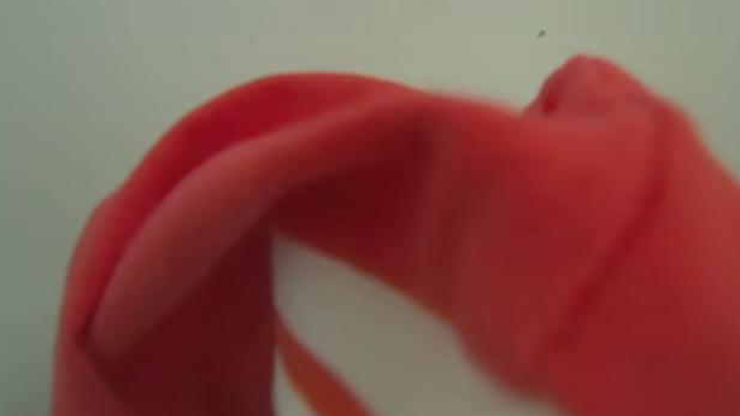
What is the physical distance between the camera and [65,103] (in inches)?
14.30

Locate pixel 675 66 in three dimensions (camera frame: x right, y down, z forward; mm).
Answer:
(249, -116, 446)

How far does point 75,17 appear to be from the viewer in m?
0.339

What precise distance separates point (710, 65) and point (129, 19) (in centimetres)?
43.2

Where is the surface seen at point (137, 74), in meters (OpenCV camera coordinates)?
(-0.135, -0.079, 0.363)

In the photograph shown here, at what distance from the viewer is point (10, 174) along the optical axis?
0.379 m

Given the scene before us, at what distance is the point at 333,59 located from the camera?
1.261 feet

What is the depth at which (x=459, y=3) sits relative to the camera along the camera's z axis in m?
0.381

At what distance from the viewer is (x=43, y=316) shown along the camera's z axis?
1.447 feet

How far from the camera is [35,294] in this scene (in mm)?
430

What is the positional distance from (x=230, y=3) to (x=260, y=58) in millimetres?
37

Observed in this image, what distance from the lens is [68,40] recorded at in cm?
34.4

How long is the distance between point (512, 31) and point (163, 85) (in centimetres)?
23.0

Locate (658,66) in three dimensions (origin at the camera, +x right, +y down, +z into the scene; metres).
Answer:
(0.232, -0.114, 0.442)

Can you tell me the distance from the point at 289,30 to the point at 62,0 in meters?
0.120

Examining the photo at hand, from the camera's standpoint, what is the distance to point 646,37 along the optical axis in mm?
426
